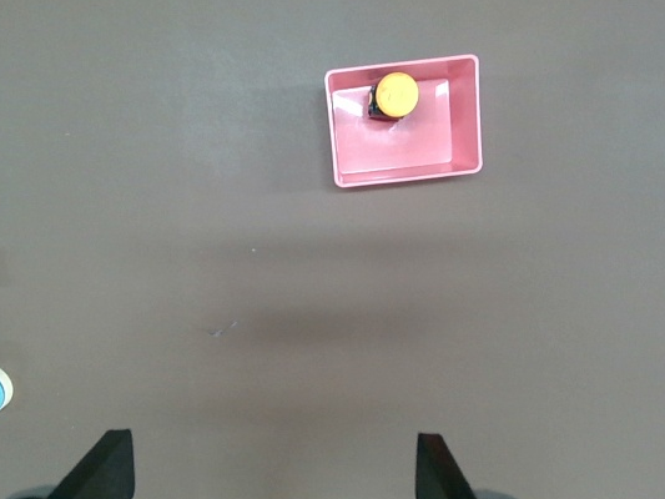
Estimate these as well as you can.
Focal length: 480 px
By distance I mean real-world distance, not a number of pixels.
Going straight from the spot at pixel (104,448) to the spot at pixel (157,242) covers 43.8 cm.
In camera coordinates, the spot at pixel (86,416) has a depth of 57.6 cm.
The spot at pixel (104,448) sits 13.0 cm from the camera.
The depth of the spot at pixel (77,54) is 50.3 cm.
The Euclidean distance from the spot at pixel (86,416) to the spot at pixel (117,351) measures 9.8 cm.
